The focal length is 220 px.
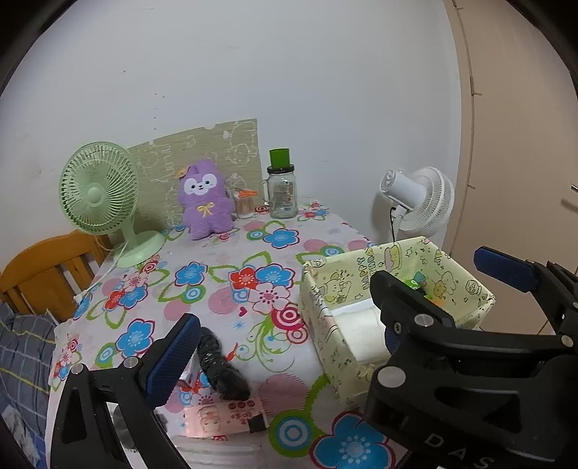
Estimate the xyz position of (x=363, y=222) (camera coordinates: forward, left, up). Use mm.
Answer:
(905, -305, 127)

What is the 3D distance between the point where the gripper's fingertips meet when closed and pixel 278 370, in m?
0.159

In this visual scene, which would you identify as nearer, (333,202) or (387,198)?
(333,202)

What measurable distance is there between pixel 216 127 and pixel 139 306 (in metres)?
0.515

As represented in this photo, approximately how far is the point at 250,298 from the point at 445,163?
45.90 inches

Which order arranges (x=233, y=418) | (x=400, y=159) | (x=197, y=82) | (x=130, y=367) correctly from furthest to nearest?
(x=400, y=159) > (x=197, y=82) > (x=233, y=418) > (x=130, y=367)

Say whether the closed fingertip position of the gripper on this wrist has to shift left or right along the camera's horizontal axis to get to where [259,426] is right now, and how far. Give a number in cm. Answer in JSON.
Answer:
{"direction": "left", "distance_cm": 3.3}

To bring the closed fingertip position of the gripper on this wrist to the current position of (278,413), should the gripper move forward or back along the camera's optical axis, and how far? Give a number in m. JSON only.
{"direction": "forward", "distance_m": 0.065}

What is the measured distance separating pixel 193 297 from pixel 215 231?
237mm

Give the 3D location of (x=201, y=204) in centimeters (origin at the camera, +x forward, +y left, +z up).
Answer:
(52.5, 23.0, 12.2)

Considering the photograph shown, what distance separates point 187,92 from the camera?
459mm

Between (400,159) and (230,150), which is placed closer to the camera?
(230,150)

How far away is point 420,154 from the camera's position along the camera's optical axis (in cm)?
82.2

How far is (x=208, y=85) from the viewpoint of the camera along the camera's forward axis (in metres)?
0.471

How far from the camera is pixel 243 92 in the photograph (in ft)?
1.698

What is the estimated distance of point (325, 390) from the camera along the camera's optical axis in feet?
0.710

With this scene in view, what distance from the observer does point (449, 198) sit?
0.594 m

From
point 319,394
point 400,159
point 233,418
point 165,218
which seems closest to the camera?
point 233,418

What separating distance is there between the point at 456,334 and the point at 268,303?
1.024 ft

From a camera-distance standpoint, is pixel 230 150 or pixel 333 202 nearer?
pixel 230 150

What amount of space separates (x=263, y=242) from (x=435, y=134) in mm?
970

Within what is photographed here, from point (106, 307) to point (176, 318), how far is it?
0.651ft

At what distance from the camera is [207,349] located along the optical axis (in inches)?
8.82

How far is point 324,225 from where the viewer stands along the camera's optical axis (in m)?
0.558

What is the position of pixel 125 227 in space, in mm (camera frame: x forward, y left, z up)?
(470, 443, 65)

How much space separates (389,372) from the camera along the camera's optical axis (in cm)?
4.7

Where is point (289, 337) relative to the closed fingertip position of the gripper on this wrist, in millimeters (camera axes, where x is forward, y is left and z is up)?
(156, 2, -81)
